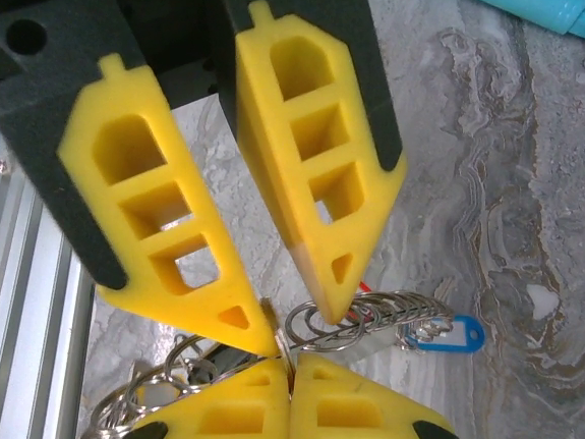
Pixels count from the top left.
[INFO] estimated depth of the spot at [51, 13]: 6.4 cm
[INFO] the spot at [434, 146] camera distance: 29.2 cm
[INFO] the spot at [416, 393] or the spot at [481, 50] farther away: the spot at [481, 50]
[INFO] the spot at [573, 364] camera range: 23.2 cm
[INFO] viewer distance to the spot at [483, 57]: 31.9 cm
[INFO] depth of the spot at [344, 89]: 7.6 cm
